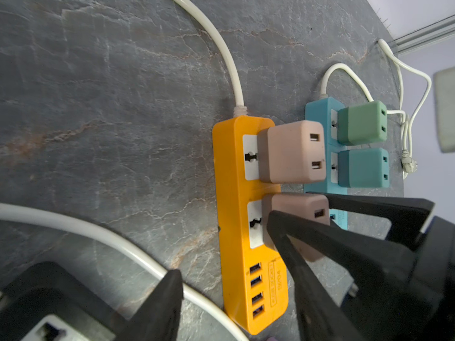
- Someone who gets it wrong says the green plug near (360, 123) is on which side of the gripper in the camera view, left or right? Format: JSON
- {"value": "left"}
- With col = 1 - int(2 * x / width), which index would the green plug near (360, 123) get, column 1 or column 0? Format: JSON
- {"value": "column 0"}
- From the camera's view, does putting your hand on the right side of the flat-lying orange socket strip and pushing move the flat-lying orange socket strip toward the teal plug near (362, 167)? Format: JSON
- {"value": "no"}
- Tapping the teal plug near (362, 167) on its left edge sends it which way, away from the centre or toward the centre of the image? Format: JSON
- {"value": "away from the centre"}
